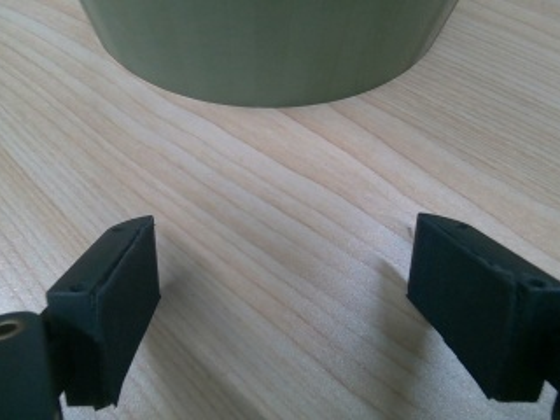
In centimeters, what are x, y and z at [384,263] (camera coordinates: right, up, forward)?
(2.9, -1.5, 11.1)

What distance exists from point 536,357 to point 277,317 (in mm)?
55

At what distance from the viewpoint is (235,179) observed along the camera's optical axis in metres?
0.122

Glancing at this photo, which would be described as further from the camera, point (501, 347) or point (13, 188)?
point (13, 188)

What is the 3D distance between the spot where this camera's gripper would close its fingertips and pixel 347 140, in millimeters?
45

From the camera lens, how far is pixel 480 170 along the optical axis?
5.11 inches

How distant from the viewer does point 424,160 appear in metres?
0.131

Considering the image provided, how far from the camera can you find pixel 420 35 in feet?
0.446

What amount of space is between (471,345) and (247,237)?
0.062 meters

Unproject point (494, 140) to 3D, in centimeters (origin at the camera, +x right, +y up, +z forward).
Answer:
(7.4, 2.4, 13.7)

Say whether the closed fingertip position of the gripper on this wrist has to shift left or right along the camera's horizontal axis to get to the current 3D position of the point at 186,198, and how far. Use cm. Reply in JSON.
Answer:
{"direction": "left", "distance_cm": 2.9}

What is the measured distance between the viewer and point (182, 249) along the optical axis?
0.356 ft

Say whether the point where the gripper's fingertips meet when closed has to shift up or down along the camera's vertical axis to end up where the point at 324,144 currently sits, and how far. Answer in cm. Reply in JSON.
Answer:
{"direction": "up", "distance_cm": 3.1}

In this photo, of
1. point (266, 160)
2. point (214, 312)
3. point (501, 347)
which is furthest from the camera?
point (266, 160)

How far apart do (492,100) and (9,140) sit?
17.5 centimetres

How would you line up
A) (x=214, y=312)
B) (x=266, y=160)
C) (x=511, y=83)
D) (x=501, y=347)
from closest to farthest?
(x=501, y=347) < (x=214, y=312) < (x=266, y=160) < (x=511, y=83)

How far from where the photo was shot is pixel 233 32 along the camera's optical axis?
0.363 feet

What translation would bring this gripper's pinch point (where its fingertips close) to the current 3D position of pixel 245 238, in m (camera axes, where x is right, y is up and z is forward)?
(-0.010, 0.000, -0.001)

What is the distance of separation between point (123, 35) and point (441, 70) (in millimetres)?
120

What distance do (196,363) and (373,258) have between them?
5.6 centimetres

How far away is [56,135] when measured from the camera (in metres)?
0.127

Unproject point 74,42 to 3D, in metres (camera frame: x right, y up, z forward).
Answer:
(-0.086, 0.070, 0.152)

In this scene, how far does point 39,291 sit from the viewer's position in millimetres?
99

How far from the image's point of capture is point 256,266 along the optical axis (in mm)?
107

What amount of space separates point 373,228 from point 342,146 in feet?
0.105

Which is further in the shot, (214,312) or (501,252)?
(214,312)

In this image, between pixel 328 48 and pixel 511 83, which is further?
pixel 511 83
